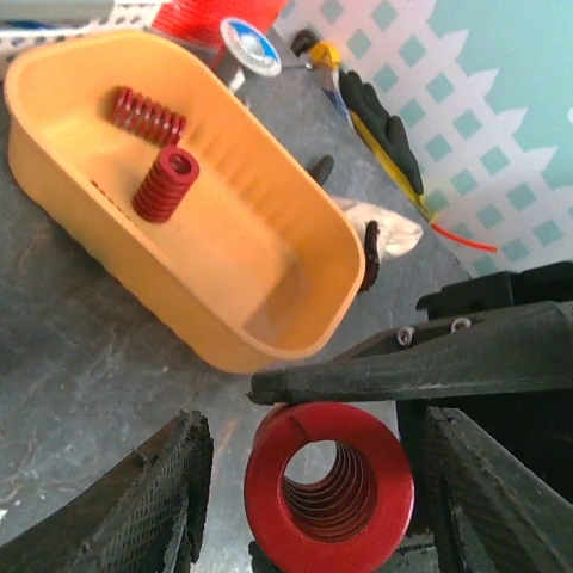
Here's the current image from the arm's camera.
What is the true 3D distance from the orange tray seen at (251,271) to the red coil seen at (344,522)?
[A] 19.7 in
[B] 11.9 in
[B] 11.9 in
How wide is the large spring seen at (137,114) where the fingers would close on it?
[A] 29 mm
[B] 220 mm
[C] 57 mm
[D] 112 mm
[A] 29 mm
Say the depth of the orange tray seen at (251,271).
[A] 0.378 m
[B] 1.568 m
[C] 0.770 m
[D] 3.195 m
[A] 0.378 m
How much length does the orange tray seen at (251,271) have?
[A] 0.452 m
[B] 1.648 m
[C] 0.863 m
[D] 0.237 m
[D] 0.237 m
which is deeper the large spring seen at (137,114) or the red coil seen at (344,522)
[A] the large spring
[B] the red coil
[A] the large spring
